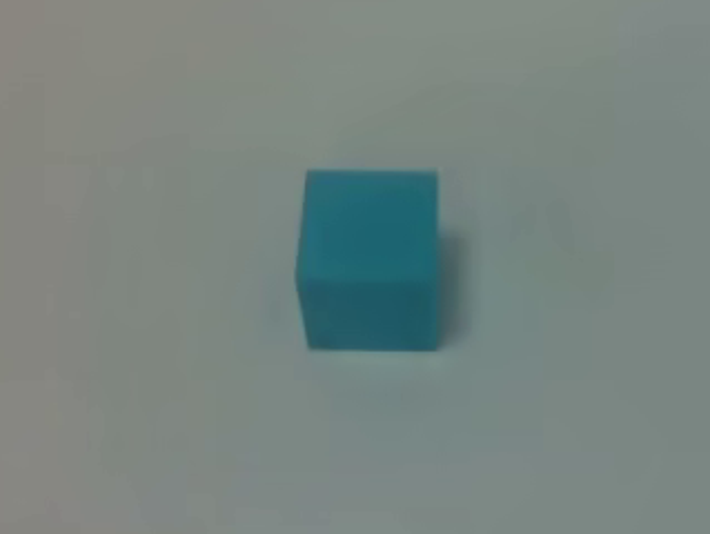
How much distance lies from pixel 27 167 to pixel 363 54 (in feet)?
0.393

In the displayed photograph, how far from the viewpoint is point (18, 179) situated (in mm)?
448

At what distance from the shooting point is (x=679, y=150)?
43.1 cm

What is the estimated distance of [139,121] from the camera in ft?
1.511

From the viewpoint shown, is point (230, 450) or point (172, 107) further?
point (172, 107)

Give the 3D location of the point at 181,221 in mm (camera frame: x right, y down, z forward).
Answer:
(-55, -14, 430)

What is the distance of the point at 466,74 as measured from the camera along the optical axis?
0.463m

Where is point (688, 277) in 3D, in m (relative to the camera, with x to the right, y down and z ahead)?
(0.100, 0.003, 0.397)

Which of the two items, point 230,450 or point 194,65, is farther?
point 194,65

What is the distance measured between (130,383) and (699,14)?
239mm

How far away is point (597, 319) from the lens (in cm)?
39.0

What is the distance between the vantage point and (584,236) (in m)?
0.411

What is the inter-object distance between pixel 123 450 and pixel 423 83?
0.547 feet

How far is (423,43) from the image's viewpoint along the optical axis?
1.559 ft

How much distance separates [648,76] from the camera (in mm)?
455

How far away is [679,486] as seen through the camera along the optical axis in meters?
0.352

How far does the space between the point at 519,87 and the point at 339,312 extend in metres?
0.128

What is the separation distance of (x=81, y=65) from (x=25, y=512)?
7.02 inches

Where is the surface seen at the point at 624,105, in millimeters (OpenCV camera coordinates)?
(91, -55, 447)

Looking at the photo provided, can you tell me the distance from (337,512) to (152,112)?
17.1cm

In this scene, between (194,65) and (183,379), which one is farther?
(194,65)
